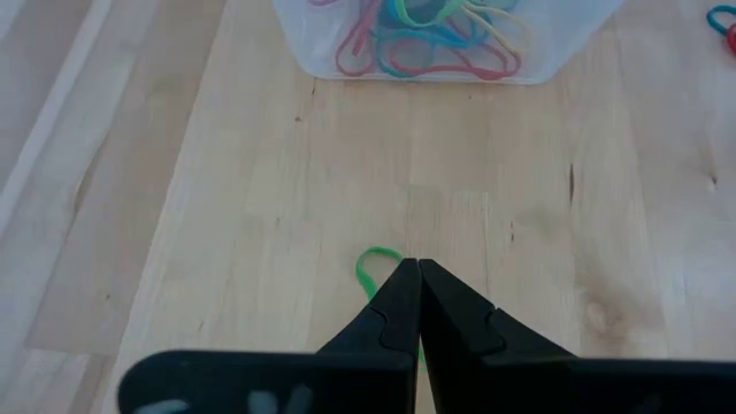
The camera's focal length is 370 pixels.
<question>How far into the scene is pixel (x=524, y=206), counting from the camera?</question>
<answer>215mm</answer>
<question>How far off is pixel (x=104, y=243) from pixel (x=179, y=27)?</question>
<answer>155mm</answer>
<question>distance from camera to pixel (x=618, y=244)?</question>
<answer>208mm</answer>
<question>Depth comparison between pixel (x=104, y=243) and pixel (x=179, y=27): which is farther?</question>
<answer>pixel (x=179, y=27)</answer>
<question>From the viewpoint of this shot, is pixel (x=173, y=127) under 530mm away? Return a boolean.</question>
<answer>true</answer>
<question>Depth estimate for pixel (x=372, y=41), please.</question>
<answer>232mm</answer>
